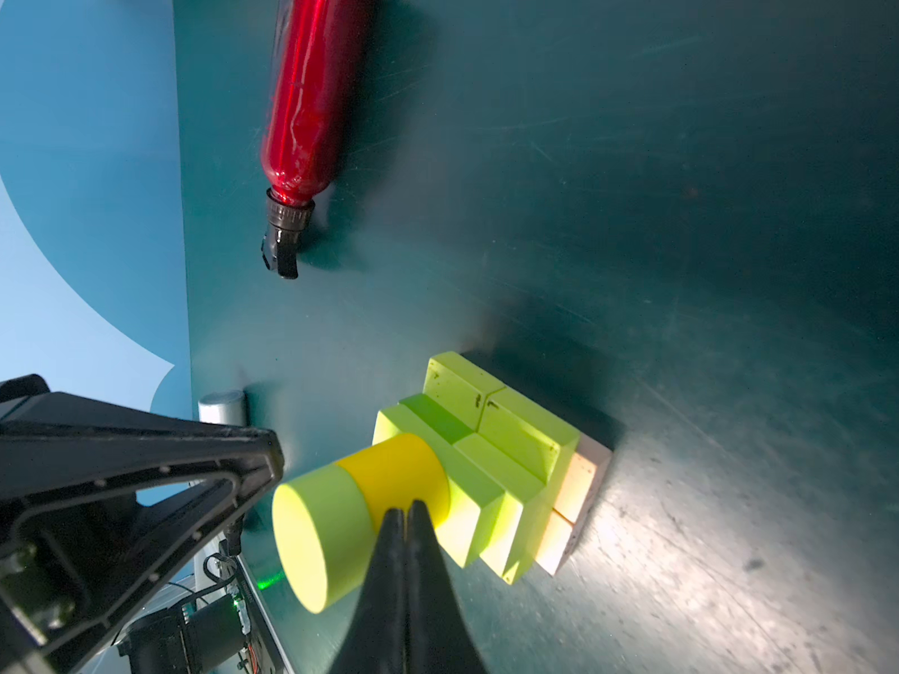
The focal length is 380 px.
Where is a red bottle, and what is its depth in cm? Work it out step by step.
Location: (322, 43)
Edge pixels: (269, 124), (340, 141)
Size in the image = sqrt((340 - 269)^2 + (141 - 124)^2) = 73 px
True size ≈ 4.0 cm
Depth = focal length * true size / size in the image = 380 * 4.0 / 73 = 20.8 cm
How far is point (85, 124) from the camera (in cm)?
50.7
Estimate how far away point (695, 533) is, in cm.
11.9
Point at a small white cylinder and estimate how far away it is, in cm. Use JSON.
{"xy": [221, 408], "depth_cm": 40.6}
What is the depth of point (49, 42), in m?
0.469
